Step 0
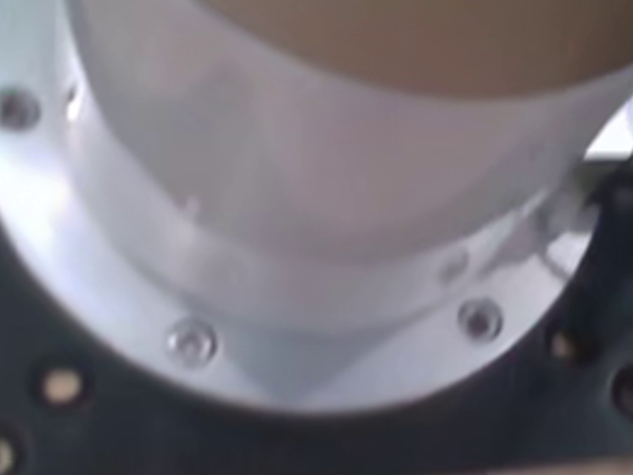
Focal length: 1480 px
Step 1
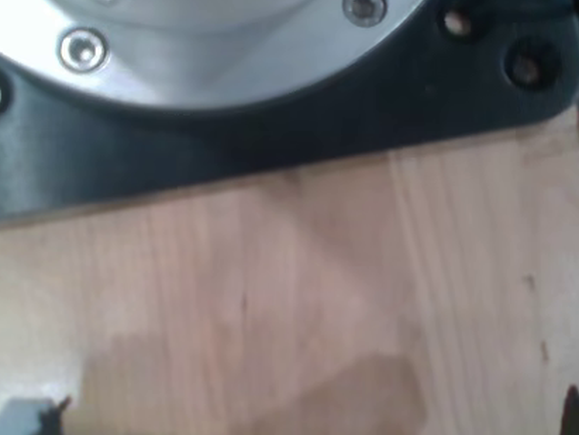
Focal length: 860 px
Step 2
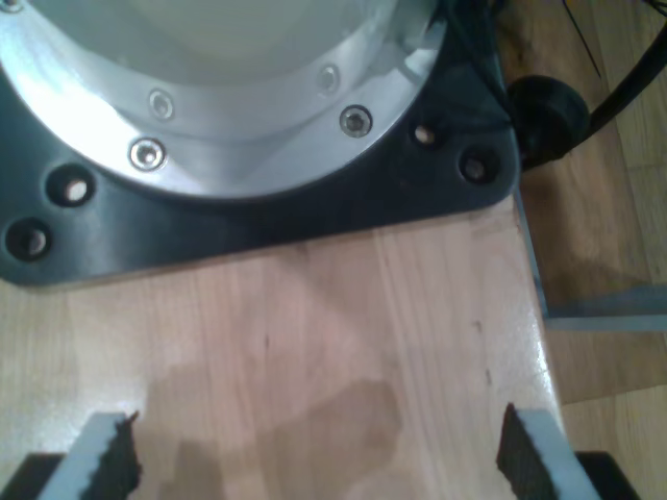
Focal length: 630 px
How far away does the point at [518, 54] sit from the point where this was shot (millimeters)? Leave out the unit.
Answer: 1015
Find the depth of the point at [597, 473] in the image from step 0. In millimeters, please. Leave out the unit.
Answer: 292
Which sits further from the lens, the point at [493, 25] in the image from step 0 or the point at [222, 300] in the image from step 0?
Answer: point at [222, 300] in the image from step 0
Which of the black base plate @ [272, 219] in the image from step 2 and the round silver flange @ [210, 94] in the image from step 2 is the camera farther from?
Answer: black base plate
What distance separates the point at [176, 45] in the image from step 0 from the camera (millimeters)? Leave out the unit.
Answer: 172
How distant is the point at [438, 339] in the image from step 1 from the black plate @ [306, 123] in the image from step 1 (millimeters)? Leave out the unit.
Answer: 55
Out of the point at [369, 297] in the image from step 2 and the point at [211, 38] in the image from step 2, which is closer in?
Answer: point at [211, 38] in the image from step 2
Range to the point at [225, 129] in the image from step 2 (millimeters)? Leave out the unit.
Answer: 123
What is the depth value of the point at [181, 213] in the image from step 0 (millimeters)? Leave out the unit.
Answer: 213
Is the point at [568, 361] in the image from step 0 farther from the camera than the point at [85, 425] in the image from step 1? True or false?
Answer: True
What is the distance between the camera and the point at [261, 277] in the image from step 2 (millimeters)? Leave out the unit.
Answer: 178
